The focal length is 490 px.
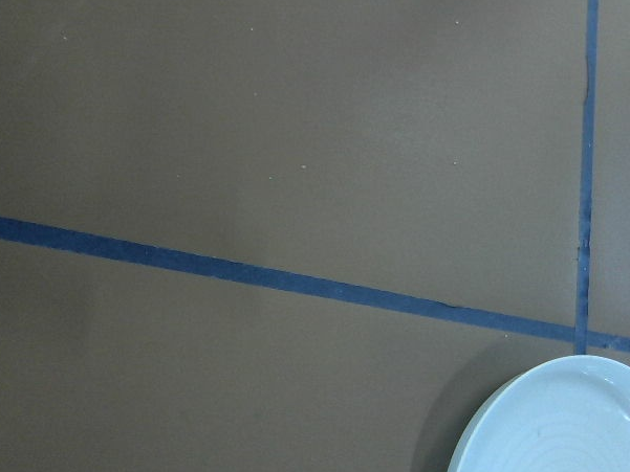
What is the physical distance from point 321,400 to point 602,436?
185 millimetres

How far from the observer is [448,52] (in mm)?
305

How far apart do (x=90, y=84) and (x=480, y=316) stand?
0.24 m

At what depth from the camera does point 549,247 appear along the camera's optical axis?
31.0 cm

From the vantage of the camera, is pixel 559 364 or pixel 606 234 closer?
pixel 559 364

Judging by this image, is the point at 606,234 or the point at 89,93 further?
the point at 606,234

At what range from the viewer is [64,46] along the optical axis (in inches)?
9.23

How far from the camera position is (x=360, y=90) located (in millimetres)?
282

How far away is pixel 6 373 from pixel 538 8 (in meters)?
0.38

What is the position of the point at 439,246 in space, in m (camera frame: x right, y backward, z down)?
(0.073, -0.285, 0.006)

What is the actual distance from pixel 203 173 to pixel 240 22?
87 millimetres

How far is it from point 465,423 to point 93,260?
216mm

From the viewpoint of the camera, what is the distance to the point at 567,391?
291 mm

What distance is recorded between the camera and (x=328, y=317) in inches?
10.15

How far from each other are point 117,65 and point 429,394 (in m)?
0.24

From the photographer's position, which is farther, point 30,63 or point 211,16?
point 211,16

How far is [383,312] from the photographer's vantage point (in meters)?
0.27

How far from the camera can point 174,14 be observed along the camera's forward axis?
253 mm

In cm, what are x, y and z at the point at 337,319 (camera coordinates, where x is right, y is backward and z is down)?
(1.2, -25.9, 4.5)

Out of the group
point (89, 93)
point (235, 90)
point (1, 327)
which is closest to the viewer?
point (1, 327)

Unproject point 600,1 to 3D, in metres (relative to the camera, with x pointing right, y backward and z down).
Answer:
(0.210, -0.354, -0.173)

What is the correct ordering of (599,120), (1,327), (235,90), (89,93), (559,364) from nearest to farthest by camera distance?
(1,327) < (89,93) < (235,90) < (559,364) < (599,120)

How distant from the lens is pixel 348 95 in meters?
0.28
